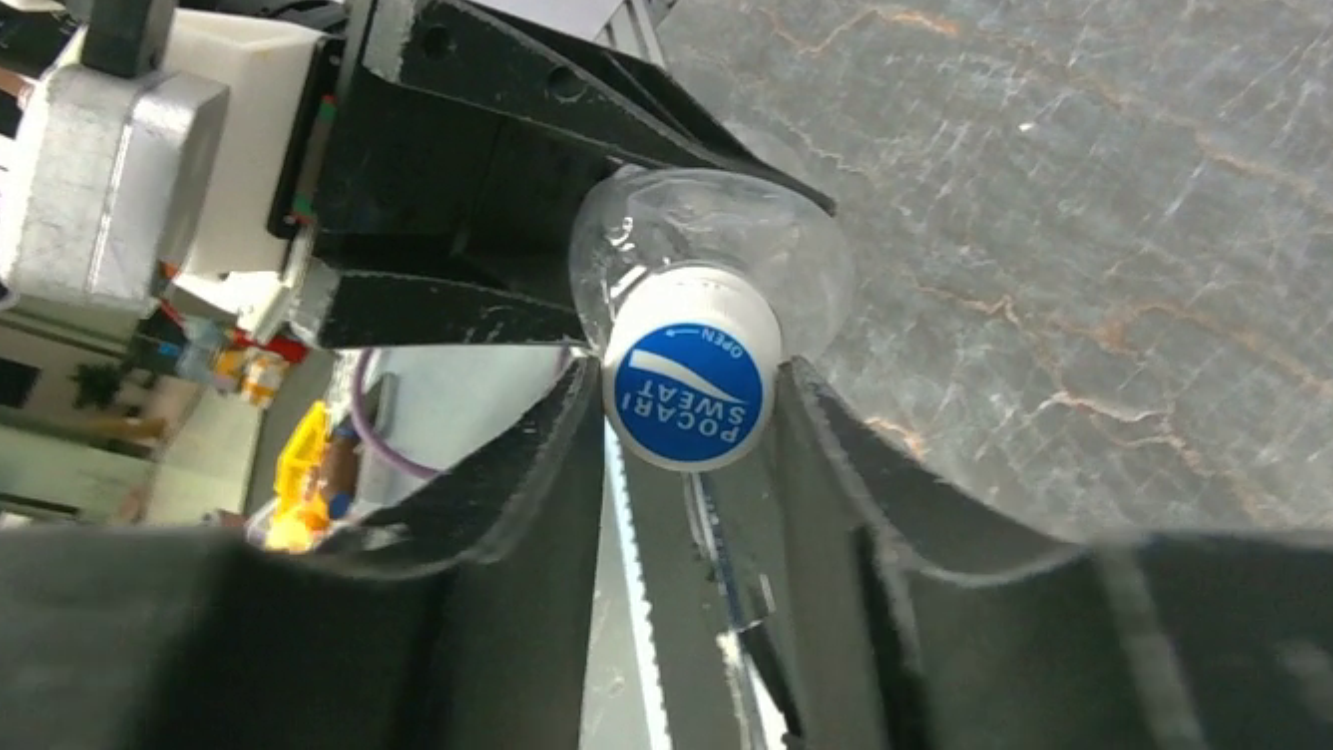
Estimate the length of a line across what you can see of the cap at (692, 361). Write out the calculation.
Actual size ≈ 3.5 cm
Edges: (670, 468), (713, 265)
Size in the image = sqrt((713 - 670)^2 + (468 - 265)^2) = 208 px
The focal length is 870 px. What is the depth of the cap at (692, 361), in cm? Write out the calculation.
Distance = focal length * actual size / size in the image = 870 * 3.5 / 208 = 14.6 cm
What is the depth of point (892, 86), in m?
0.44
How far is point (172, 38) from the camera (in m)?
0.17
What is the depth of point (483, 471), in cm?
9.4
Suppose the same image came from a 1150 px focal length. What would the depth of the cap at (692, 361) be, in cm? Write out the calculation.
Distance = focal length * actual size / size in the image = 1150 * 3.5 / 208 = 19.4 cm
